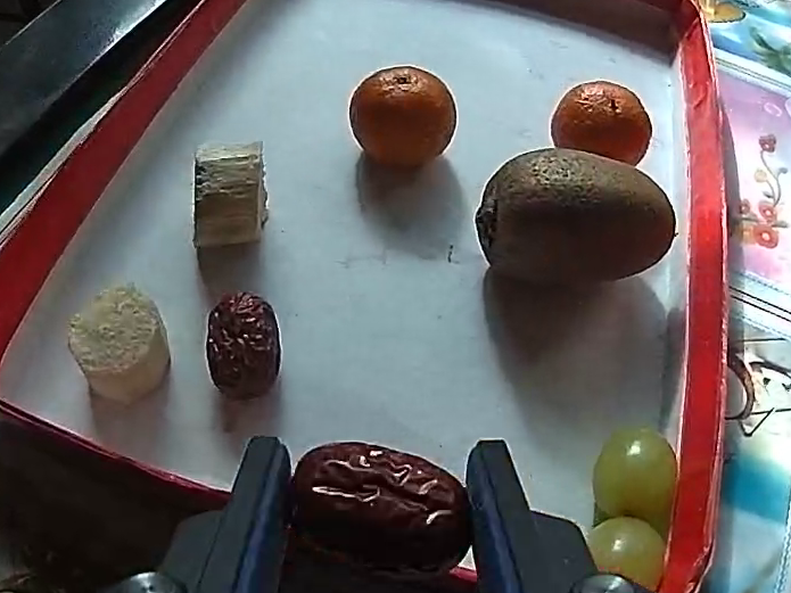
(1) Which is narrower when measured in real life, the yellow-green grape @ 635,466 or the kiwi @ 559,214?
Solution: The yellow-green grape.
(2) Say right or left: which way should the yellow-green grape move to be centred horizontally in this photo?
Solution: Left.
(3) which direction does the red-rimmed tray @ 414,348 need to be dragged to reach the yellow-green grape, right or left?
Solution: Right.
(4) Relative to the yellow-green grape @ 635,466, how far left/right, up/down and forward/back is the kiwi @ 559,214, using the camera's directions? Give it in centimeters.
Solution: Left: 1.6 centimeters, up: 6.5 centimeters and forward: 2.2 centimeters.
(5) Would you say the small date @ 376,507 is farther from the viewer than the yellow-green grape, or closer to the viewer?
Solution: Closer.
